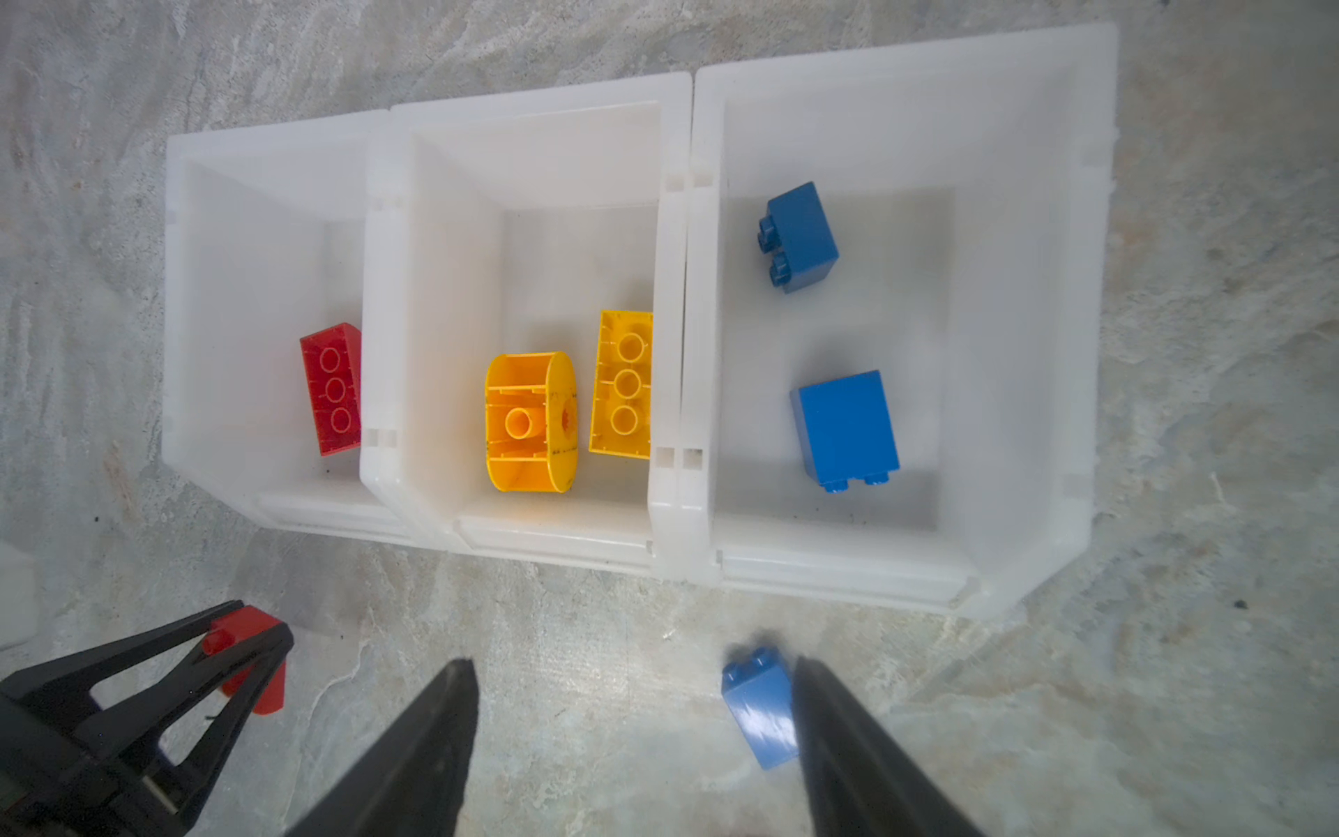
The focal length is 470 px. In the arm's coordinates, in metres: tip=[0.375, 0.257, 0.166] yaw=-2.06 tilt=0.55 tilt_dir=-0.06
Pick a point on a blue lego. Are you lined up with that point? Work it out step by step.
Blue lego: pixel (755, 684)
Going straight down, the gripper lands at: (690, 561)
Offset right in the image ≈ 0.025 m
Offset up in the image ≈ -0.062 m
Image right, in the arm's axes = (cos(yaw), sin(yaw)) = (cos(-2.06), sin(-2.06)) = (-0.470, -0.883)
Image up, in the arm's axes = (-sin(yaw), cos(yaw)) = (0.883, -0.470)
Move = offset right × image right + offset up × image up = 0.025 × (-0.470, -0.883) + (-0.062) × (0.883, -0.470) = (-0.066, 0.007) m
New position = tip + move = (0.375, 0.257) + (-0.066, 0.007) = (0.309, 0.264) m
Distance to move = √((-0.066)² + 0.007²) = 0.066 m
Lined up (within 0.02 m)? 0.066 ≥ 0.02, so no
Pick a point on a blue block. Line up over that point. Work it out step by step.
Blue block: pixel (844, 423)
Going straight down, the gripper lands at: (690, 561)
Offset right in the image ≈ 0.060 m
Offset up in the image ≈ 0.051 m
Image right, in the arm's axes = (cos(yaw), sin(yaw)) = (cos(-2.06), sin(-2.06)) = (-0.470, -0.883)
Image up, in the arm's axes = (-sin(yaw), cos(yaw)) = (0.883, -0.470)
Move = offset right × image right + offset up × image up = 0.060 × (-0.470, -0.883) + 0.051 × (0.883, -0.470) = (0.017, -0.077) m
New position = tip + move = (0.375, 0.257) + (0.017, -0.077) = (0.392, 0.180) m
Distance to move = √(0.017² + (-0.077)²) = 0.079 m
Already lined up (within 0.02 m)? 0.079 ≥ 0.02, so no
